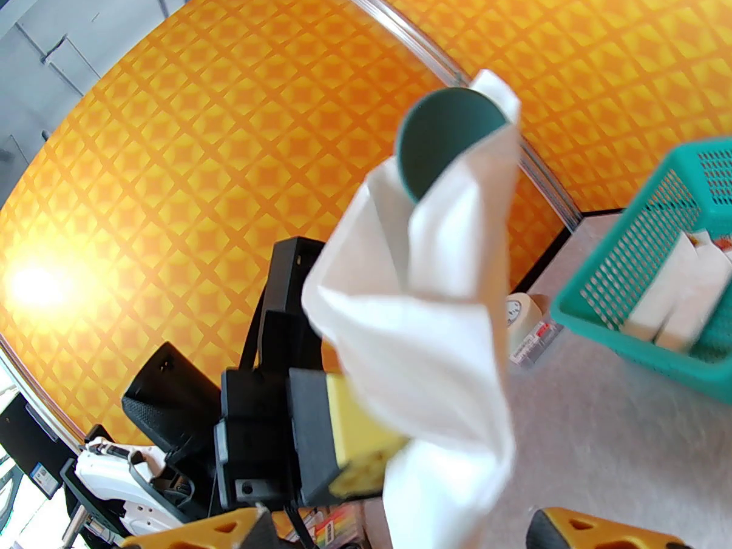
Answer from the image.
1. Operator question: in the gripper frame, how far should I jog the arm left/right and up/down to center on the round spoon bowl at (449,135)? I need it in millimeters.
17 mm to the right, then 81 mm up.
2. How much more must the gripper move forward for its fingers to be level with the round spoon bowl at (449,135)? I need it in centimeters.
8.7 cm.
